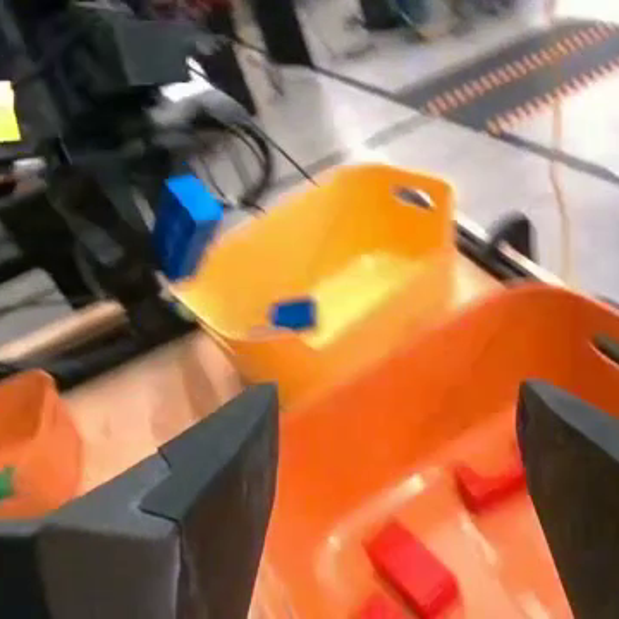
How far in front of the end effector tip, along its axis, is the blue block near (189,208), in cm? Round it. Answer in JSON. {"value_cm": 23}
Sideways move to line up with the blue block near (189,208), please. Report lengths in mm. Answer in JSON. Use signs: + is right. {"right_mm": -100}
